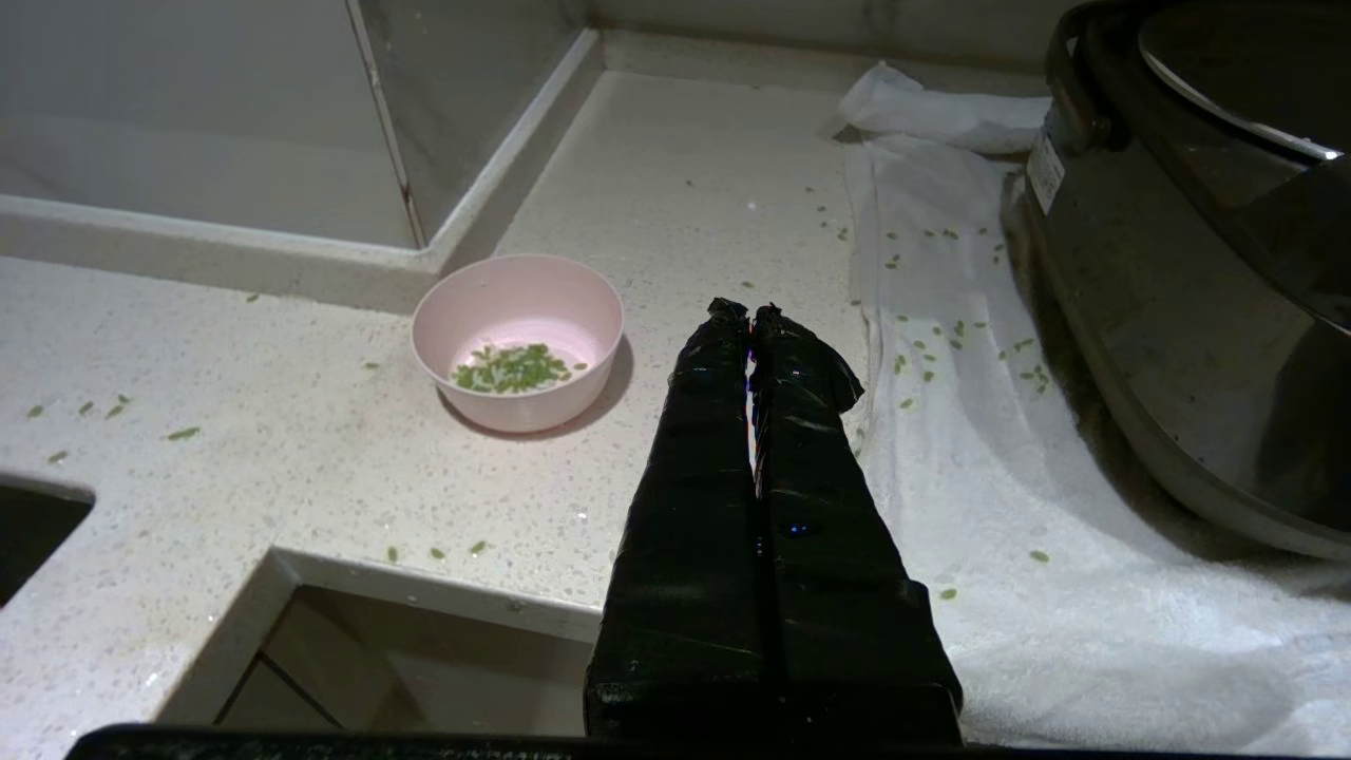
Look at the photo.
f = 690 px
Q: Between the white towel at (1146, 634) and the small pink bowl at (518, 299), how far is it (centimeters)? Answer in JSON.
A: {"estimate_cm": 38.4}
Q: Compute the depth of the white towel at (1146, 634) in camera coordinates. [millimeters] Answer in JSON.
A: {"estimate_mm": 320}
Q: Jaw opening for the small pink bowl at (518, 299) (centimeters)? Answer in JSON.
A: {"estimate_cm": 11.9}
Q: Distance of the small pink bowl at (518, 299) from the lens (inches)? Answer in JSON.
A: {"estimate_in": 17.3}
